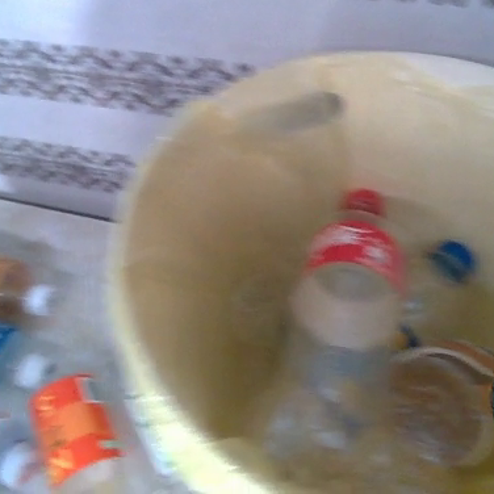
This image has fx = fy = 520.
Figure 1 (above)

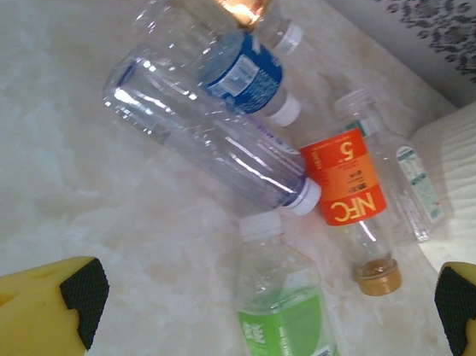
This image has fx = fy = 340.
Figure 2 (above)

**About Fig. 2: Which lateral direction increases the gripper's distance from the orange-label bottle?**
Left

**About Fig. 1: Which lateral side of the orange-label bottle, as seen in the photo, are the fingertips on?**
Right

